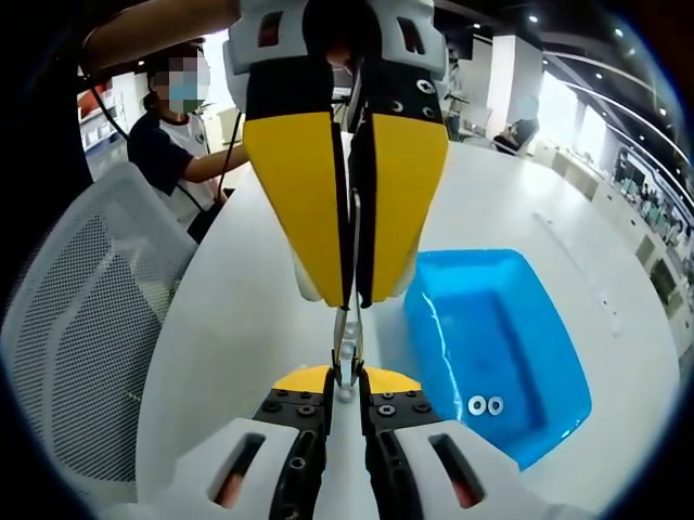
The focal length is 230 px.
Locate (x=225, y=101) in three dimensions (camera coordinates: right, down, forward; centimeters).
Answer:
(-213.0, -281.8, 277.2)

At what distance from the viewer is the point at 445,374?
11.2cm

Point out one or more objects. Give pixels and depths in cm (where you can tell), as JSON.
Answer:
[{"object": "container", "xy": [488, 336], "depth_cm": 16.9}, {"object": "tweezers", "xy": [347, 338]}]

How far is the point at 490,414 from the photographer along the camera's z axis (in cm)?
12.0

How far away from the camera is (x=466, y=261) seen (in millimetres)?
172

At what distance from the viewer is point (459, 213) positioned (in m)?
0.31

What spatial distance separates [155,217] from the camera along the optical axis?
19.7 cm

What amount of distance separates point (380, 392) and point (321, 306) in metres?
0.12

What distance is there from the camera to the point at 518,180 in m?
0.46

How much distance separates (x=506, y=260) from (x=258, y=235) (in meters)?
0.27

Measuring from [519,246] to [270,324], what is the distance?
0.33 meters

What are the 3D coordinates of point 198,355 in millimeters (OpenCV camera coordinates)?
(-127, 77, 153)

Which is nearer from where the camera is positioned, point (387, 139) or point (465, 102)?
point (387, 139)

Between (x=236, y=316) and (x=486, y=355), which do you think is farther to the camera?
(x=236, y=316)

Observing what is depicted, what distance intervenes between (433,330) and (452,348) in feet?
0.17

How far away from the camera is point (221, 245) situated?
253 mm

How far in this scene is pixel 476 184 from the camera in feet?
1.30

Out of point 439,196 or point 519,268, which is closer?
point 519,268
